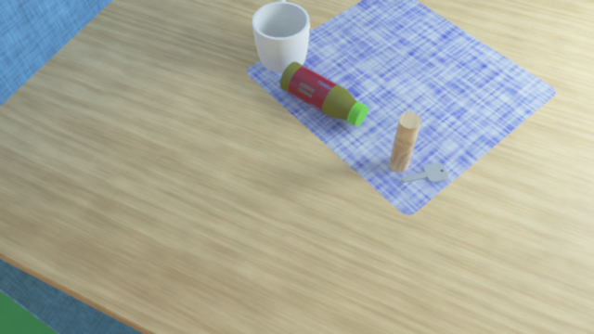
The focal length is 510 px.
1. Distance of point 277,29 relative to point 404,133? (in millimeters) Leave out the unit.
289
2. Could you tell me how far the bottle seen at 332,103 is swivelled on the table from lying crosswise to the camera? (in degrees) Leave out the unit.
38
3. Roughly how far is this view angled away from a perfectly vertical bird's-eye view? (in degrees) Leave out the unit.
34
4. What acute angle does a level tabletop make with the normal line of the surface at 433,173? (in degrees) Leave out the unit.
90
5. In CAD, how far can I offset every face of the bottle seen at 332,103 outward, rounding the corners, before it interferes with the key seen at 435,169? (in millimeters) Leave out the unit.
91
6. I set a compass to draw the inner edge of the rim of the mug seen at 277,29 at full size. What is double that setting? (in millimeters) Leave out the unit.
72
